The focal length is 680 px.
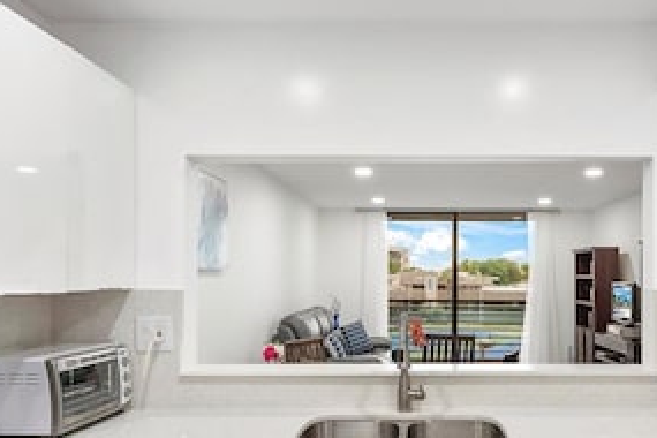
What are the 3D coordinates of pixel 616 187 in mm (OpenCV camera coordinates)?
(2854, -310, 6429)

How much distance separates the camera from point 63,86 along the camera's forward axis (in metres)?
2.16

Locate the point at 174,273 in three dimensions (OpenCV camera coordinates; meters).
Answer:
(-0.55, 0.21, 2.62)

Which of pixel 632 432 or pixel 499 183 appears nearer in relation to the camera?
pixel 632 432

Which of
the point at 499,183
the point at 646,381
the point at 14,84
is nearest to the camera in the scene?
the point at 14,84

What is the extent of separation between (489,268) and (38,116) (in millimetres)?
7031

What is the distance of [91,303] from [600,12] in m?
2.11

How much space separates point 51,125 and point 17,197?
28cm

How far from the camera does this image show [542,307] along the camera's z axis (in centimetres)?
831

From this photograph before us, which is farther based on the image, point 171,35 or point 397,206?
point 397,206

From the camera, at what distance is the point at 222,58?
2628mm

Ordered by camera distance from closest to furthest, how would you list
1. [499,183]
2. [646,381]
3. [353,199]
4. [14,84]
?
[14,84], [646,381], [499,183], [353,199]

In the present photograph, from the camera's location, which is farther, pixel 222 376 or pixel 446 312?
pixel 446 312

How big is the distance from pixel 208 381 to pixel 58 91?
1.11 meters

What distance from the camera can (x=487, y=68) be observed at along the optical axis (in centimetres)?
248

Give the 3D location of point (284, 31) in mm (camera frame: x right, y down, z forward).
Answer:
(-137, -671, 2597)

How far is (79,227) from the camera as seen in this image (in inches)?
87.4

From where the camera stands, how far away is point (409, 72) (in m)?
2.52

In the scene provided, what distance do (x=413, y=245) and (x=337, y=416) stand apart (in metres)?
6.19

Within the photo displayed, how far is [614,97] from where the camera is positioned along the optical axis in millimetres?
2411

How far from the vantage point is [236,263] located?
5235mm

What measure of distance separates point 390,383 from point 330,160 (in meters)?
0.86

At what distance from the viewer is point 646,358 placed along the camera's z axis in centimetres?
238
